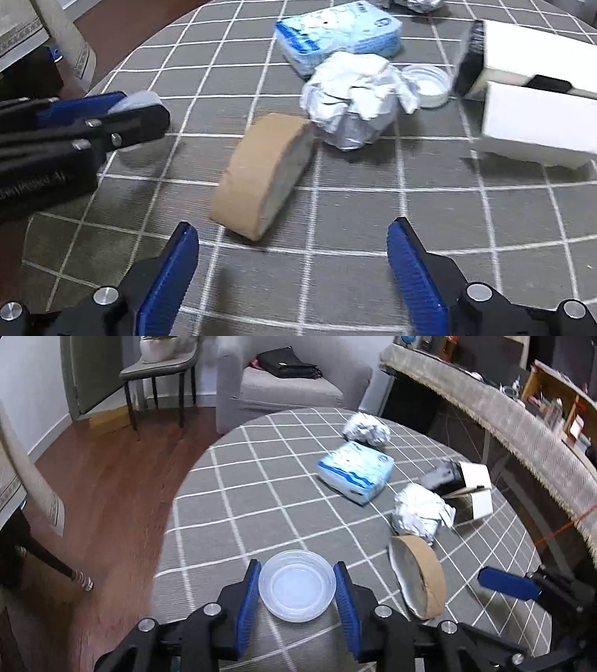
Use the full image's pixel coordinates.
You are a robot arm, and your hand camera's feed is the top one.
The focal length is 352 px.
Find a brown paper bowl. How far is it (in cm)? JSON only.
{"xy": [264, 184], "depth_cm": 13.7}
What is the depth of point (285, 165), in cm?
15.0
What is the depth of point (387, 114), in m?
0.148
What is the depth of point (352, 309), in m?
0.123
